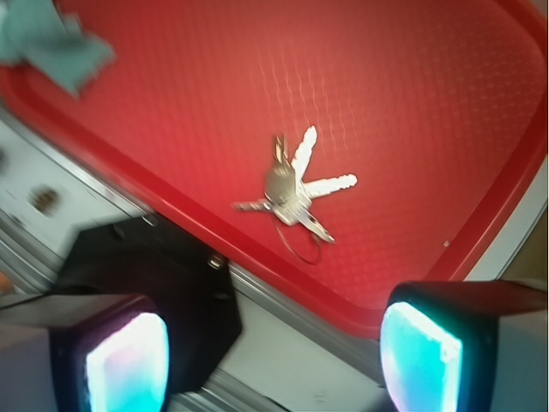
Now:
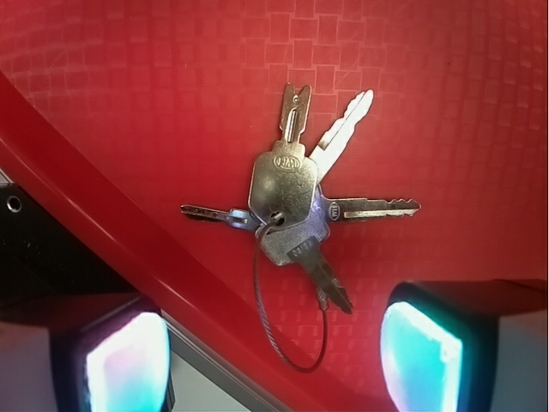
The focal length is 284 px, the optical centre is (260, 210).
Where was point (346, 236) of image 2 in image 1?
[322, 204]
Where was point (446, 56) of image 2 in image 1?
[348, 100]
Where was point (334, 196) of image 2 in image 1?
[309, 184]
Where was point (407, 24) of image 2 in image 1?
[323, 92]
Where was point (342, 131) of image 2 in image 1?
[305, 149]
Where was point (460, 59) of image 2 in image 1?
[357, 99]
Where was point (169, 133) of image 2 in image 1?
[221, 171]
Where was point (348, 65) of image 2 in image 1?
[299, 119]
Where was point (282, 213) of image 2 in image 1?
[284, 197]
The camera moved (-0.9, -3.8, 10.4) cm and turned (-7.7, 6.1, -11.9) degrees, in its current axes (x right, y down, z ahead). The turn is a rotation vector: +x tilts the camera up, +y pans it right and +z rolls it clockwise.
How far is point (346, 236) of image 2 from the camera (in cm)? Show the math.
In image 1: (322, 204)
Lens distortion: small
Corrected for the turn = (322, 204) rotated by (7.7, -6.1, 11.9) degrees = (295, 176)
Shift in y = 176 - 236 = -60 px
Pixels from centre = 176 - 210 = -34 px
Depth = (focal length * move down - pixels from centre * move ahead) / shift = (284 * (-3.8) - (-34) * 10.4) / (-60) = (-1079.2 - (-353.6)) / (-60) = -725.6 / (-60) = 12.1 cm
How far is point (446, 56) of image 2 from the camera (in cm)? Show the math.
In image 1: (348, 100)
Lens distortion: too large to triangulate
Depth by eye ~ 10.2 cm
